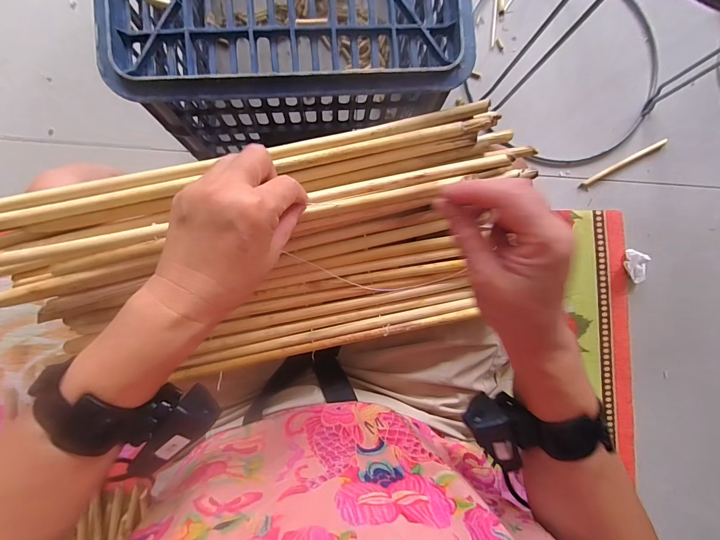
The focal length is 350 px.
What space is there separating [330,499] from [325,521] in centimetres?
1.9

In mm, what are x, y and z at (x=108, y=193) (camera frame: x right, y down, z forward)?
(-218, -66, 306)

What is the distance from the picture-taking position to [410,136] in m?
0.329

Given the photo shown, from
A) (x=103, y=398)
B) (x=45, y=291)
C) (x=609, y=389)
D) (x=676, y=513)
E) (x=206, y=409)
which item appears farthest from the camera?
(x=676, y=513)

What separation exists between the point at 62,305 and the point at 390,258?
0.302m

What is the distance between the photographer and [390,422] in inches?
12.53

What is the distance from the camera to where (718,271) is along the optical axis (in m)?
0.644

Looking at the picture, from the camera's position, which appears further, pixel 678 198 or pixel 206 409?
pixel 678 198

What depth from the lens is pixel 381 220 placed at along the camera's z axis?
1.140 ft

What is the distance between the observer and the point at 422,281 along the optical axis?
1.209 ft

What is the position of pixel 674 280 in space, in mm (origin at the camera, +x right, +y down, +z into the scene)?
(567, 20, 637)

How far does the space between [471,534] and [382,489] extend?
65 millimetres

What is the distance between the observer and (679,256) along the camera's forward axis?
2.103 feet

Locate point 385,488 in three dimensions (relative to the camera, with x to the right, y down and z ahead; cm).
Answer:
(1.9, 16.3, 26.3)

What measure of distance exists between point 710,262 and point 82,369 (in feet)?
2.999

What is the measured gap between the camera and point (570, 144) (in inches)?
24.13

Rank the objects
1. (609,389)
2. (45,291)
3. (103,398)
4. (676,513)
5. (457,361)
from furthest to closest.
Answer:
(676,513), (609,389), (457,361), (45,291), (103,398)

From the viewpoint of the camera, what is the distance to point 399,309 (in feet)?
1.243

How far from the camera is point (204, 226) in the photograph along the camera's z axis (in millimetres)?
219

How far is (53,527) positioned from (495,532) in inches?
10.89

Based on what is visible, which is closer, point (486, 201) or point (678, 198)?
point (486, 201)

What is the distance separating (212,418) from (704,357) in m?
0.826

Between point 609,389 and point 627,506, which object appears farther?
point 609,389
